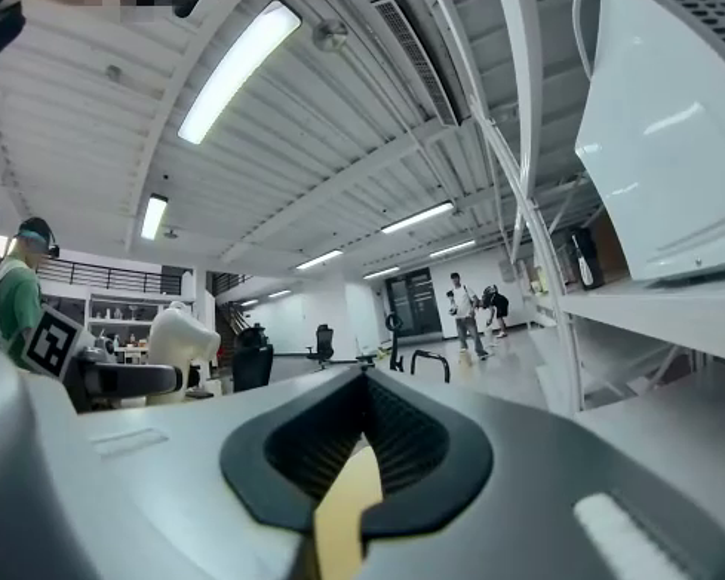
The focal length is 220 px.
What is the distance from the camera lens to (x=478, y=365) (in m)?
3.475

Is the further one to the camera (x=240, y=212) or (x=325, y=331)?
(x=325, y=331)

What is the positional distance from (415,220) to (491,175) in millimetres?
1426

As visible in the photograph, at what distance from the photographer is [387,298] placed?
17.012 ft

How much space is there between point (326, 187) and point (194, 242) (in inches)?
111.64

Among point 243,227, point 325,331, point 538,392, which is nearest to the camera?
point 538,392

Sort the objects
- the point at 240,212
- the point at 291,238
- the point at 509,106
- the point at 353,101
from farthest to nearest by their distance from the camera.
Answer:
the point at 291,238 > the point at 240,212 > the point at 353,101 > the point at 509,106

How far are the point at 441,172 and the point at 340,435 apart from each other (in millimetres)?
3295

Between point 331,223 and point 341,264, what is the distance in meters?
1.331

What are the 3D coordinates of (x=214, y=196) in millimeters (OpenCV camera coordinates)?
(-1950, -1162, 2446)

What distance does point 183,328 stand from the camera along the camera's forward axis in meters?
0.200

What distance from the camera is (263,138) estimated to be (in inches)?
69.46

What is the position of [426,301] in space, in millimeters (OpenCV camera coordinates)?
(1442, 285, 4962)

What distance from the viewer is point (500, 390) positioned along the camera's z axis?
229.6 centimetres

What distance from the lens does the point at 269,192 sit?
8.650 feet

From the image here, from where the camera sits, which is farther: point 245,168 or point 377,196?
point 377,196

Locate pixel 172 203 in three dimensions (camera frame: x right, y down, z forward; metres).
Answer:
(-2.567, -1.069, 2.340)

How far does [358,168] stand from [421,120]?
873mm

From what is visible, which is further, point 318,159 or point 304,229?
point 304,229

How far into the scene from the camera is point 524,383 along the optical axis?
222.4cm

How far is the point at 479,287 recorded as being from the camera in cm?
484.0

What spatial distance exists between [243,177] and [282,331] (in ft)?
12.076

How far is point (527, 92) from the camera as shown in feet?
0.824
